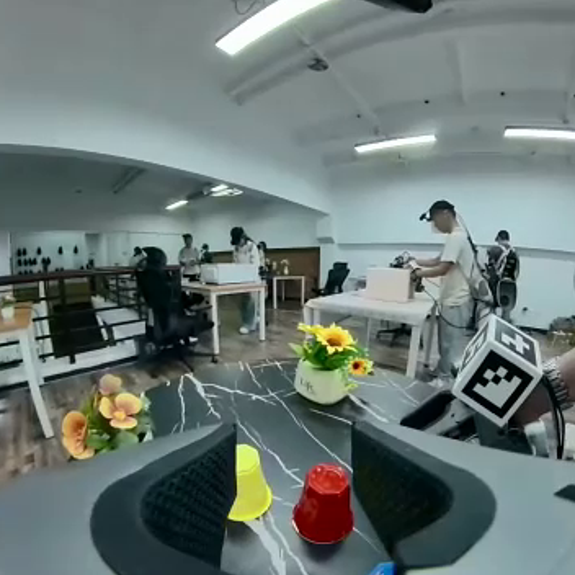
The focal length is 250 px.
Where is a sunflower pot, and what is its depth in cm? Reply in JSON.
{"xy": [319, 386], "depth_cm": 52.8}
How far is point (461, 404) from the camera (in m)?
0.244
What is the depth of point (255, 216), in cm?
634.9
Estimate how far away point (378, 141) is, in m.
3.310
